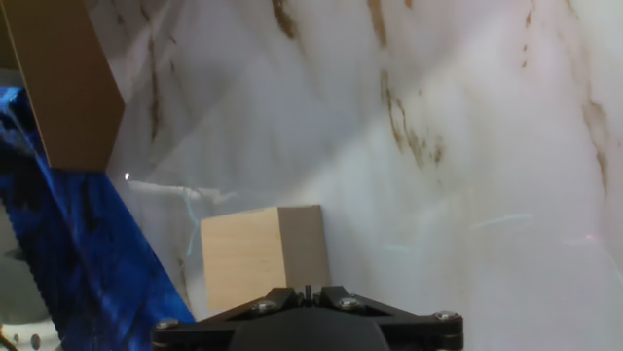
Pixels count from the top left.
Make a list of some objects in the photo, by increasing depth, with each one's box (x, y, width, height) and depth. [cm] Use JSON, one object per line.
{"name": "wooden block", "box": [201, 206, 129, 105], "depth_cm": 26.8}
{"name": "blue plastic packet", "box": [0, 90, 194, 261], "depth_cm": 36.1}
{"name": "brown cardboard box", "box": [0, 0, 125, 172], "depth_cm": 37.5}

